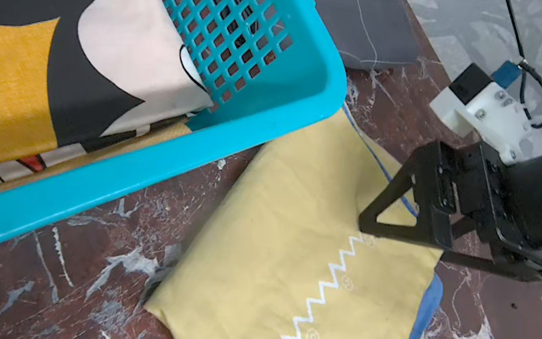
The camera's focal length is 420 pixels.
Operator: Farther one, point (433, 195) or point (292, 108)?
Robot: point (433, 195)
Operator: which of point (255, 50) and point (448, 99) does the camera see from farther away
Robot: point (448, 99)
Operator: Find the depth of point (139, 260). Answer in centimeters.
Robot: 24.2 cm
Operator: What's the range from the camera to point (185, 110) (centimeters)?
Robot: 26.7 cm
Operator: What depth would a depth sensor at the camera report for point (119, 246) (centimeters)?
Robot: 23.7 cm
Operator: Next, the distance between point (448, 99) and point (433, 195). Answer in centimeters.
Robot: 11.0 cm
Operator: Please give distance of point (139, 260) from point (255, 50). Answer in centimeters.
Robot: 14.0 cm
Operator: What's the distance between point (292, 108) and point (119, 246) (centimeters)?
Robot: 12.6 cm
